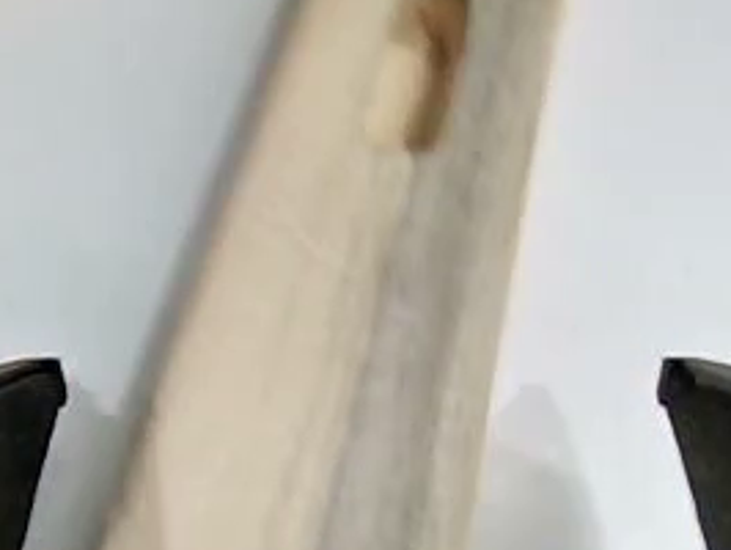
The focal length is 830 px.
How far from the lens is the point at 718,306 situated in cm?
12.5

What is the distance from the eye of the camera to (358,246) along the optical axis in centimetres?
10.2

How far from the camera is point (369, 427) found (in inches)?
3.57

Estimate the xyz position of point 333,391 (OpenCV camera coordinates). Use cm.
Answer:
(-0.4, 1.3, 9.3)

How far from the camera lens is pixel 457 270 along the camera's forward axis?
0.334ft

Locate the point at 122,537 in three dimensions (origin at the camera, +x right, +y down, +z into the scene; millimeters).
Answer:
(-25, 27, 84)

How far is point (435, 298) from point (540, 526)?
1.36 inches

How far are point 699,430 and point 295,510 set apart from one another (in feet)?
0.15

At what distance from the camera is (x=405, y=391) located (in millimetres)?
93

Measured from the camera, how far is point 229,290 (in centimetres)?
9.8

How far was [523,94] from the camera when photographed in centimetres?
11.6

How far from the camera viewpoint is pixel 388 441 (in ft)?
0.30

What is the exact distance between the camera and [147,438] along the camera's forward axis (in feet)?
0.29

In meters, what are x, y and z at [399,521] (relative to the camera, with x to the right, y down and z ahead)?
(0.004, 0.026, 0.087)
